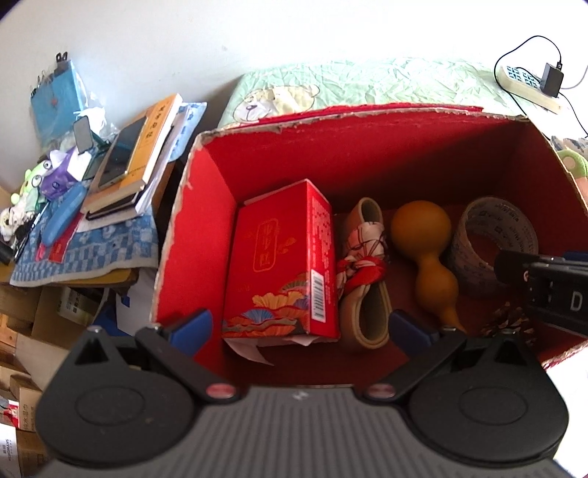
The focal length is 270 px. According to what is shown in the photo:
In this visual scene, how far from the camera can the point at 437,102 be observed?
384mm

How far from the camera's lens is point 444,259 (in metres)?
0.231

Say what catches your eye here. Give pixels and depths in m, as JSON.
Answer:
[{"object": "yellow-brown gourd", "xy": [426, 250], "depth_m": 0.219}, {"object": "small red printed carton", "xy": [279, 265], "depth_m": 0.208}, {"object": "big red cardboard box", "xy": [206, 177], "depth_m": 0.207}, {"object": "pine cone", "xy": [509, 324], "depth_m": 0.172}]

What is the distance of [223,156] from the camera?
0.217 metres

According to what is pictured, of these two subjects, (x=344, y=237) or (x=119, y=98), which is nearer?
(x=344, y=237)

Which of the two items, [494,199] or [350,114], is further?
[494,199]

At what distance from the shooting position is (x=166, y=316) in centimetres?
13.7

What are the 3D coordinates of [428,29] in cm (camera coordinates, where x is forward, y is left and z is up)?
(40.9, -27.2, 46.7)

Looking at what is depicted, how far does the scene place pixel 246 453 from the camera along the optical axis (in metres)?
0.040

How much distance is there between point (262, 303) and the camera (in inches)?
7.88

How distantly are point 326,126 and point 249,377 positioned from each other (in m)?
0.217

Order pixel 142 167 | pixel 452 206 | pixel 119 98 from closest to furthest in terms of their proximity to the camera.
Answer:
pixel 452 206 < pixel 142 167 < pixel 119 98

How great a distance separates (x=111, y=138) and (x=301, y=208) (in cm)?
63.7

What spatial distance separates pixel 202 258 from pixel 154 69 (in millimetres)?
599

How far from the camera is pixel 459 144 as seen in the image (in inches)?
7.97

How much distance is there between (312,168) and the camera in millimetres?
235

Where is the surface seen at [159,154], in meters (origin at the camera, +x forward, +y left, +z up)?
(0.432, 0.264, 0.165)

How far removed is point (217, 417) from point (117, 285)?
0.382 metres
